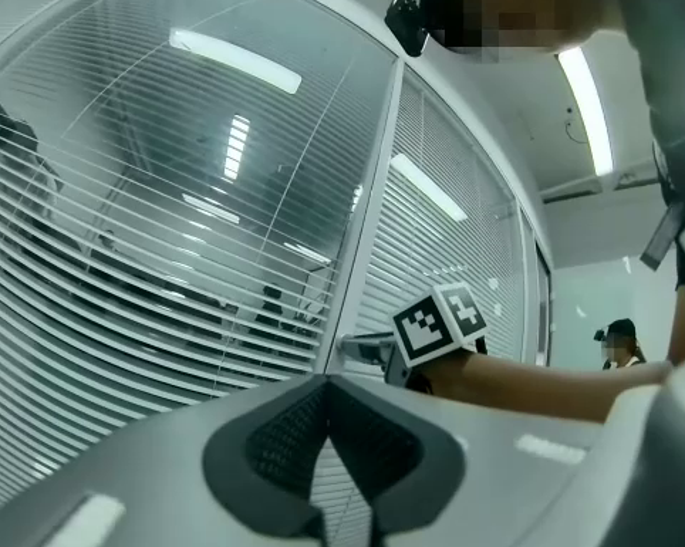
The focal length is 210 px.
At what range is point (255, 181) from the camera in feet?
1.114

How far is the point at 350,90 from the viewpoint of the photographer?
503 millimetres

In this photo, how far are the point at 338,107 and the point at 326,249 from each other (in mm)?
388

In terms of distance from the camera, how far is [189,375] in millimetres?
251

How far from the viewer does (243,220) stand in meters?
0.323

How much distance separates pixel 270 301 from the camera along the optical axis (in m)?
0.332

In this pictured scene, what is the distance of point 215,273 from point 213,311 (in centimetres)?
5.8

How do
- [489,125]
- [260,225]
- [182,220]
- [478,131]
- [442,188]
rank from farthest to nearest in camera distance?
[489,125] → [478,131] → [442,188] → [260,225] → [182,220]

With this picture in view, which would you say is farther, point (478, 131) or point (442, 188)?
point (478, 131)

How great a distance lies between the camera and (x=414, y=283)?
51.5cm

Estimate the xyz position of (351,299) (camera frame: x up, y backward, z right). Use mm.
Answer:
(-46, -379, 17)

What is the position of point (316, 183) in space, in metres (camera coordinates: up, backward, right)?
(0.179, -0.406, -0.051)

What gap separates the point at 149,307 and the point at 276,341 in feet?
0.645

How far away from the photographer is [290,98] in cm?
39.6

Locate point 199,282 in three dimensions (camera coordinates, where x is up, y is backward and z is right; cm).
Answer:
(-1.3, -27.8, -20.9)

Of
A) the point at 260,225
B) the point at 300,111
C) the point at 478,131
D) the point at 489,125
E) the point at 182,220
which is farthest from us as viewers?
the point at 489,125

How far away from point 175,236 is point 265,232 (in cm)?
14.1

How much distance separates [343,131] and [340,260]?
324 millimetres

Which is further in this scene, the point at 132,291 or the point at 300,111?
the point at 300,111

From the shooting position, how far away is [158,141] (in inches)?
9.81

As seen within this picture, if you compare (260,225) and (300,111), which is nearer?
(260,225)

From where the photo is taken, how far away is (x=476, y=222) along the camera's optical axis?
2.488 ft

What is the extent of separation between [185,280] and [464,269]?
73.2cm
